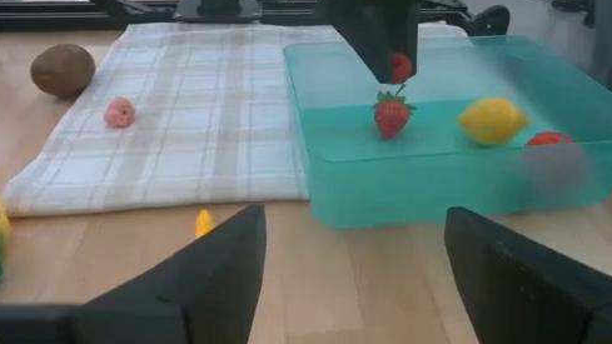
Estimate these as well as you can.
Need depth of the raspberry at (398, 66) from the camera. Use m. approx. 0.302 metres
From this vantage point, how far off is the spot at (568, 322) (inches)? approx. 2.4 inches
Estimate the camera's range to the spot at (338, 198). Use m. approx. 0.269 metres
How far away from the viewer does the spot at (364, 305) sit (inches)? approx. 10.0 inches
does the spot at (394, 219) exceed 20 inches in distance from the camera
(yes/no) no
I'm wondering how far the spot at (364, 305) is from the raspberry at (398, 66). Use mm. approx. 172 millimetres
